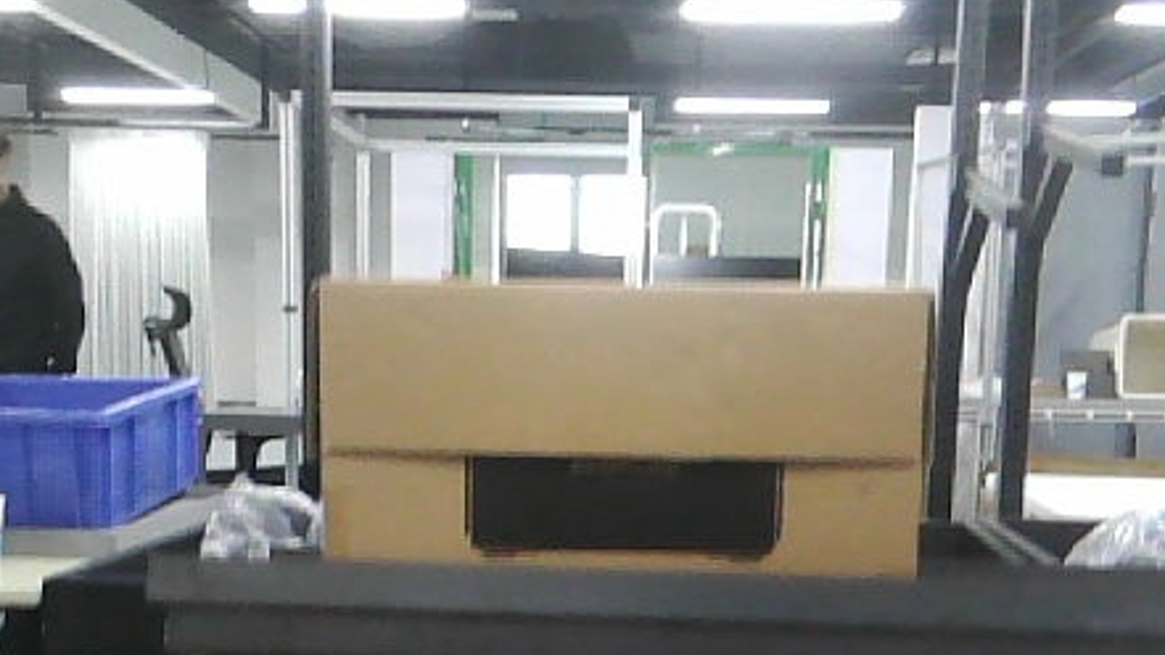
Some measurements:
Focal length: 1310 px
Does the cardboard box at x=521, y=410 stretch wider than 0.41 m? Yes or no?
No
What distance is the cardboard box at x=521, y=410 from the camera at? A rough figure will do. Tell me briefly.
The cardboard box at x=521, y=410 has a depth from the camera of 1.0 m.
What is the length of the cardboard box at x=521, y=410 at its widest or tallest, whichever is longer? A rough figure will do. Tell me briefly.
Measured end to end, the cardboard box at x=521, y=410 is approximately 0.5 m.
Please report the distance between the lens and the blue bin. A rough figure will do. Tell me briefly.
The blue bin sits 1.6 m from the camera.
